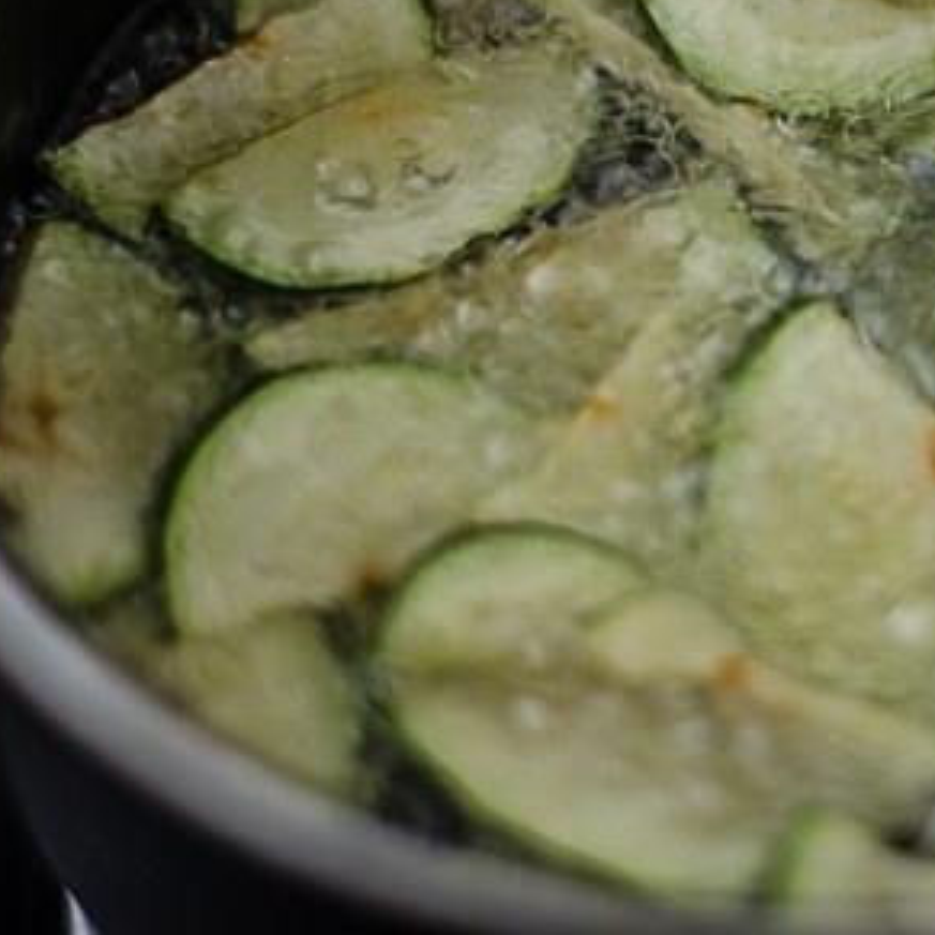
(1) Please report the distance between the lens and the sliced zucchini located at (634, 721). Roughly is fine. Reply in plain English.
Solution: Approximately 32 cm.
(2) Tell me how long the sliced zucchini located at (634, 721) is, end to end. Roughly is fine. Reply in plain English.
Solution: Somewhere around 5 cm.
